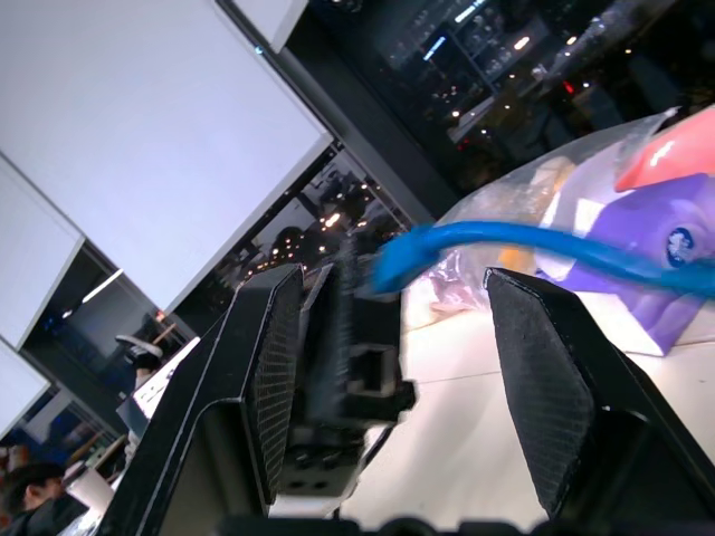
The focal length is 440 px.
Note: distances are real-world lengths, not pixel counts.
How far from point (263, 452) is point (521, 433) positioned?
51mm

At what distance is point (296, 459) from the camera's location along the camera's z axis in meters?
0.148

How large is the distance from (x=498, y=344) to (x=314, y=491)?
10.2 centimetres

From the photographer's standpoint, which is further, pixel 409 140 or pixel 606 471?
pixel 409 140

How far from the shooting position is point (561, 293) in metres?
0.080

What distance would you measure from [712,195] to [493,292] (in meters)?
0.282

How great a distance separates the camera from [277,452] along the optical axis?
0.077m

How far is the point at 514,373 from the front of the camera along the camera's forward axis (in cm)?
8.7

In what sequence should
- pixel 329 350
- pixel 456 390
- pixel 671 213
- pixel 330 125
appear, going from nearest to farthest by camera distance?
pixel 329 350
pixel 671 213
pixel 456 390
pixel 330 125

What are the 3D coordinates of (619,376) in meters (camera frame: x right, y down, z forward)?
(0.040, 0.016, 0.064)

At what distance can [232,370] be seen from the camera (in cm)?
6.4

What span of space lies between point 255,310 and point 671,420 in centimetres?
6.4

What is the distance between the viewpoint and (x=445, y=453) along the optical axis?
0.339m

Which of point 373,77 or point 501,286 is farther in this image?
point 373,77

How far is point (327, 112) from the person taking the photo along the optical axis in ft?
2.926

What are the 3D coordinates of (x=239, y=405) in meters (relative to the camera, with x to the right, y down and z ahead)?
(-0.015, 0.019, 0.060)

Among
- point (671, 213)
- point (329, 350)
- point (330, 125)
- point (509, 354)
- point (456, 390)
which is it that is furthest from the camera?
point (330, 125)

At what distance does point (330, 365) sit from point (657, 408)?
0.088 meters

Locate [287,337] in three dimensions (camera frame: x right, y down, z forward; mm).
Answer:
(-12, 14, 85)

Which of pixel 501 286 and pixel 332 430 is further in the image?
pixel 332 430

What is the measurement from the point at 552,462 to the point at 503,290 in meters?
0.035

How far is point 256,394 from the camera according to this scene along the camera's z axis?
65 millimetres

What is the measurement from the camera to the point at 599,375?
6.4 cm
